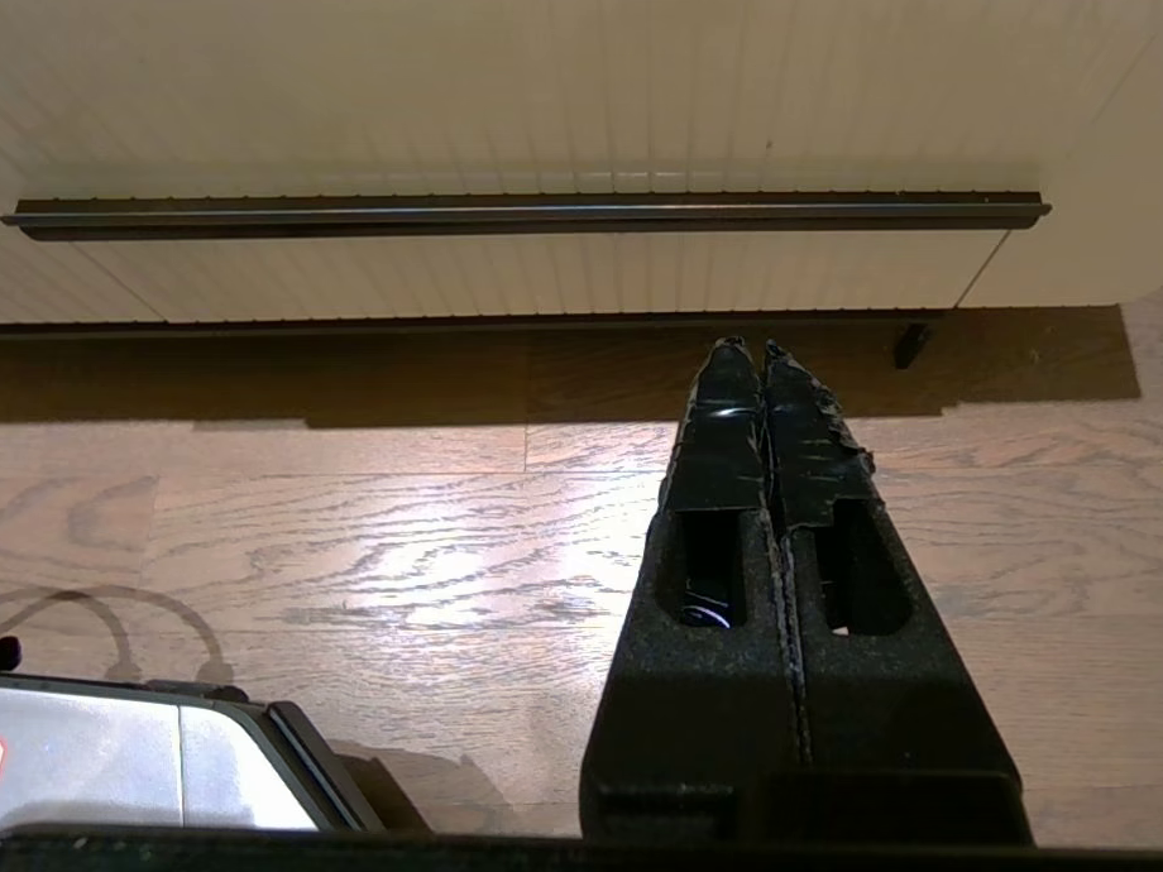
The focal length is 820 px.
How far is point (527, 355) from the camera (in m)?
0.738
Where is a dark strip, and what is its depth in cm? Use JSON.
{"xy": [523, 214], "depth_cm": 46.7}
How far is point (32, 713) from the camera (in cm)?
39.4
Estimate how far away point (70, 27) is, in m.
0.342
